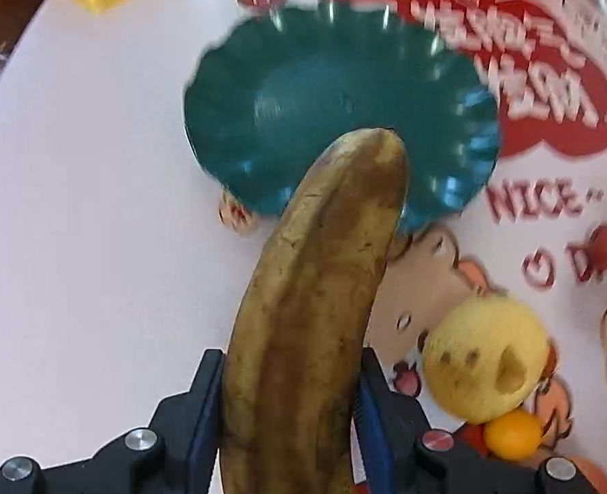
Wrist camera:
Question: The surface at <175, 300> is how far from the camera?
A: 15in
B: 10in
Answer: B

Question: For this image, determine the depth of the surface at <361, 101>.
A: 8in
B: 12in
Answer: B

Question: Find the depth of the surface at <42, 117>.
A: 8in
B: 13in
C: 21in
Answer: B

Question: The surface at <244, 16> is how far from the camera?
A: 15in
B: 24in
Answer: A

